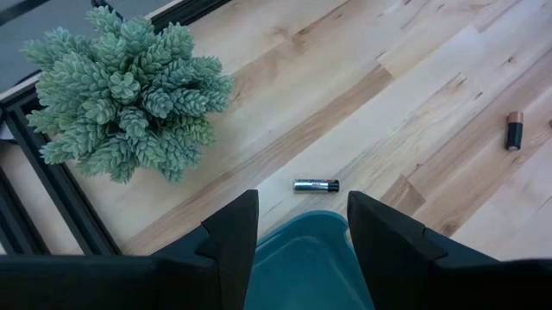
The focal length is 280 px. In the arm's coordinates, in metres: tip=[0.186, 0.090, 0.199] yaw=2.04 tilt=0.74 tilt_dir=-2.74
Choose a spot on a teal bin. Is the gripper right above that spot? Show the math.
Teal bin: pixel (305, 274)
Spot straight below the gripper: (277, 246)
Gap right in the picture ≈ 0.029 m
Gap up in the picture ≈ -0.027 m
Picture right, in the arm's axes = (cos(yaw), sin(yaw)) = (cos(2.04), sin(2.04)) = (-0.452, 0.892)
Picture up, in the arm's axes = (-sin(yaw), cos(yaw)) = (-0.892, -0.452)
Move = gap right × picture right + gap up × picture up = 0.029 × (-0.452, 0.892) + (-0.027) × (-0.892, -0.452) = (0.011, 0.038) m
New position = tip + move = (0.186, 0.090) + (0.011, 0.038) = (0.197, 0.128) m
Distance to move = √(0.011² + 0.038²) = 0.040 m
Lined up (within 0.02 m)? 0.040 ≥ 0.02, so no
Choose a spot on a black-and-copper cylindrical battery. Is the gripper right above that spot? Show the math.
Black-and-copper cylindrical battery: pixel (516, 115)
Spot straight below the gripper: (277, 246)
Gap right in the picture ≈ 0.294 m
Gap up in the picture ≈ 0.153 m
Picture right, in the arm's axes = (cos(yaw), sin(yaw)) = (cos(2.04), sin(2.04)) = (-0.452, 0.892)
Picture up, in the arm's axes = (-sin(yaw), cos(yaw)) = (-0.892, -0.452)
Move = gap right × picture right + gap up × picture up = 0.294 × (-0.452, 0.892) + 0.153 × (-0.892, -0.452) = (-0.269, 0.193) m
New position = tip + move = (0.186, 0.090) + (-0.269, 0.193) = (-0.083, 0.283) m
Distance to move = √((-0.269)² + 0.193²) = 0.331 m
Lined up (within 0.02 m)? 0.331 ≥ 0.02, so no
